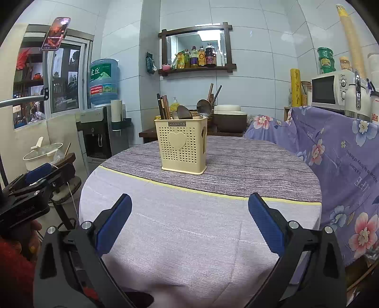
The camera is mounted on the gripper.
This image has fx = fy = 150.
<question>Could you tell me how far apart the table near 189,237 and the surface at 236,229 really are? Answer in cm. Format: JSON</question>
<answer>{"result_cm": 7.7}</answer>
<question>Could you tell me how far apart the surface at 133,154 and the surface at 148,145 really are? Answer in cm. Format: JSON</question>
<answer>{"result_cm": 11.9}</answer>
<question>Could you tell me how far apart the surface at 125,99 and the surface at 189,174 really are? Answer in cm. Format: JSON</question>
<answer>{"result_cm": 104.8}</answer>
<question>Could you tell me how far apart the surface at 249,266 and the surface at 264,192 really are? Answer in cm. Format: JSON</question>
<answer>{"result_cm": 18.9}</answer>
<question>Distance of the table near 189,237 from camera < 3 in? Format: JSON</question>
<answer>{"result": false}</answer>
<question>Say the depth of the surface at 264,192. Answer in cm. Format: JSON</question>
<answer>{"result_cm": 29.2}</answer>
